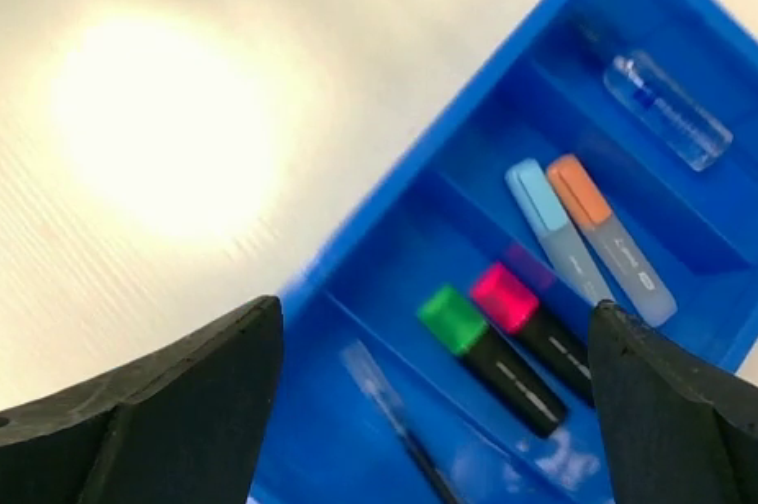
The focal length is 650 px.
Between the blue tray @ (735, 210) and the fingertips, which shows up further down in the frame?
The fingertips
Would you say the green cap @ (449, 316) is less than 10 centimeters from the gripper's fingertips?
No
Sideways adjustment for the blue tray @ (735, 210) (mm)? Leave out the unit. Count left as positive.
-188
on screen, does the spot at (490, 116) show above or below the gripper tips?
Above
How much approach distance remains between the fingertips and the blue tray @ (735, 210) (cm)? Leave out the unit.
20.3
